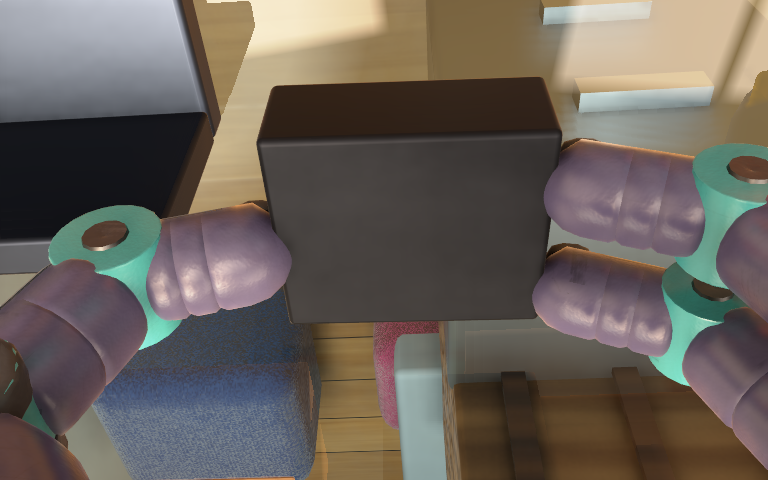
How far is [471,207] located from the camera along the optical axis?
0.322 feet

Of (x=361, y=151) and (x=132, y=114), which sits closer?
(x=361, y=151)

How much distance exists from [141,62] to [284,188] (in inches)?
7.67

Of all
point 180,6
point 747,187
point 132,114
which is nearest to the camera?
point 747,187

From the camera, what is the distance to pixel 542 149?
92 mm

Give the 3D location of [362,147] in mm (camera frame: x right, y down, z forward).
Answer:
(-3, -12, 92)

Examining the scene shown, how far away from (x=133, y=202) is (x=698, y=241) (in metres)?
0.190

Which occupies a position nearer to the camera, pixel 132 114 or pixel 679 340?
pixel 679 340

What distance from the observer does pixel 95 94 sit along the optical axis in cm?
27.4

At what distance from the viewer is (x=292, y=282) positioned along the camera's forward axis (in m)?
0.108

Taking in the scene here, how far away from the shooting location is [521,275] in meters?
0.106

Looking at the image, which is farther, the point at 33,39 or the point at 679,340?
the point at 33,39

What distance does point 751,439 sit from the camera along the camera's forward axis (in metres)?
0.088

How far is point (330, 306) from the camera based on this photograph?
4.37 inches

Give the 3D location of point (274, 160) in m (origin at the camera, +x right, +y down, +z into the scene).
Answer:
(-0.014, -0.011, 0.094)

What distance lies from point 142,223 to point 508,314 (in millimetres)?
57

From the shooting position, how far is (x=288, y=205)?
0.323ft

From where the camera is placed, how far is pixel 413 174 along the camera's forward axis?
95 millimetres

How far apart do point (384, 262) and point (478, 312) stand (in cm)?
1.8

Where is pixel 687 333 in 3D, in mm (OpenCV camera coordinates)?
(42, 13, 97)

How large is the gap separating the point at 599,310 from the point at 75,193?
19.4cm

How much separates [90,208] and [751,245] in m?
0.205

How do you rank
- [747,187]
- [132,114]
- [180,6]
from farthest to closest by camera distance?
[132,114] > [180,6] > [747,187]
